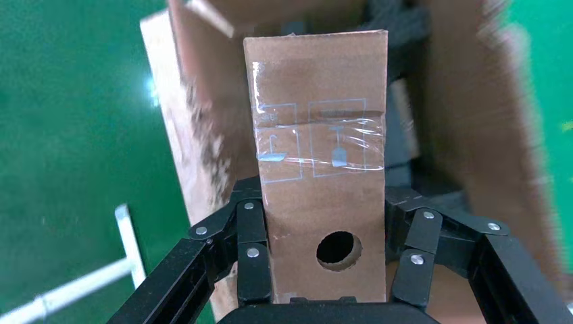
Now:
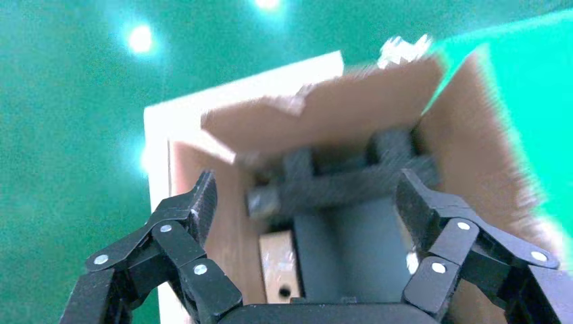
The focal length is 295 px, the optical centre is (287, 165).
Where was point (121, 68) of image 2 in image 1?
out of view
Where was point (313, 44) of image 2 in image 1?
out of view
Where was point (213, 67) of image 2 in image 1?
out of view
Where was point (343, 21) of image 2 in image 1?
out of view
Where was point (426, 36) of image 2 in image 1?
out of view
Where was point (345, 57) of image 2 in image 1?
out of view
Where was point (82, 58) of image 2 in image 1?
out of view
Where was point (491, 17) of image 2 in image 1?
out of view
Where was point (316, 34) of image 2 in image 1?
out of view
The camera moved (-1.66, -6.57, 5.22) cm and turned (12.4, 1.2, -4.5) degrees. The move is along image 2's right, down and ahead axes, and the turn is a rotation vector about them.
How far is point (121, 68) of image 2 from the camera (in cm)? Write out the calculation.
Same point in image 1: out of view, so can't triangulate
Depth ~ 52.6 cm
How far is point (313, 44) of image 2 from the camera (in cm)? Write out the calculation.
Same point in image 1: out of view, so can't triangulate
Depth ~ 47.1 cm
